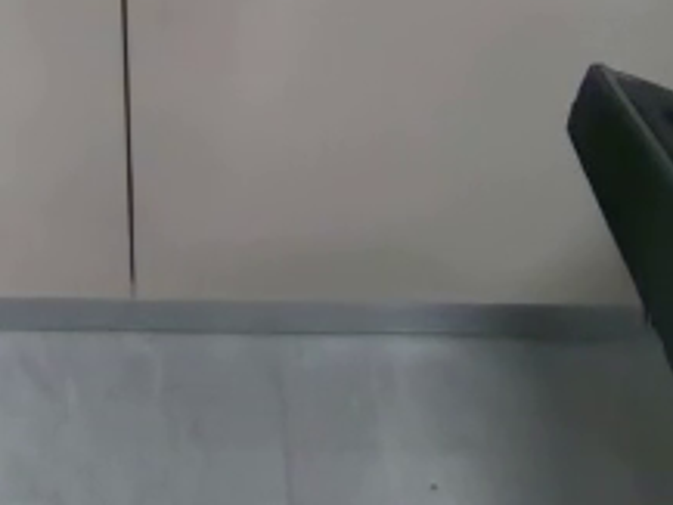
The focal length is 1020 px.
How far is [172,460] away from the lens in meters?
0.856

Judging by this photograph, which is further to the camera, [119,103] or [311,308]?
[311,308]

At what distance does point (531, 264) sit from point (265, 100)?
0.271m

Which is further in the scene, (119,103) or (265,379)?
(265,379)

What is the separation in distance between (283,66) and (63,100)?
0.147 m

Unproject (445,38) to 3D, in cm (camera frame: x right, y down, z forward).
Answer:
(6.4, -13.3, 63.5)

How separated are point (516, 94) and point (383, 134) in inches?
3.50

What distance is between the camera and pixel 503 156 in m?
0.724

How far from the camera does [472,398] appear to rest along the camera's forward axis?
93.8 centimetres

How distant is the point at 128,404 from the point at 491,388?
322mm

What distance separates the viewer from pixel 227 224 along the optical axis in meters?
0.756

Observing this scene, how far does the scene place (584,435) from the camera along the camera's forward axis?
3.033 ft

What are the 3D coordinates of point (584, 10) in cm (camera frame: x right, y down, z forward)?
(14.5, -14.6, 63.0)

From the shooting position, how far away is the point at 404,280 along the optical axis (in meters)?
0.826

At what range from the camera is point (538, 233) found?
790 mm

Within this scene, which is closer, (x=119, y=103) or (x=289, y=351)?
(x=119, y=103)

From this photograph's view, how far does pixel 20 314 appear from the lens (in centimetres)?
90.7

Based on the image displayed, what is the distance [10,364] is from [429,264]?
0.389 metres

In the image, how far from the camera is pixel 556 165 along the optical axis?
2.405 ft

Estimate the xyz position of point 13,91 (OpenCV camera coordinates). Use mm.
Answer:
(-212, -105, 631)

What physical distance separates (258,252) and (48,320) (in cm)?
25.6
